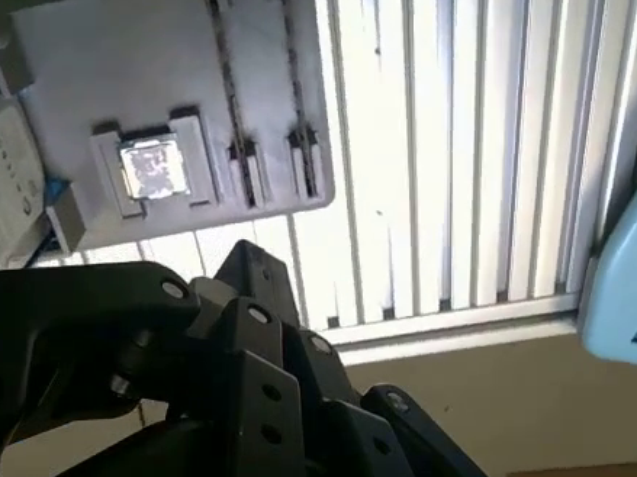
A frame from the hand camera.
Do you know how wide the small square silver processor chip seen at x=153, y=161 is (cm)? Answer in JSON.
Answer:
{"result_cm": 4}
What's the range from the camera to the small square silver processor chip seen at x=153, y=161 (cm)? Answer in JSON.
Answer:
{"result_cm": 33}
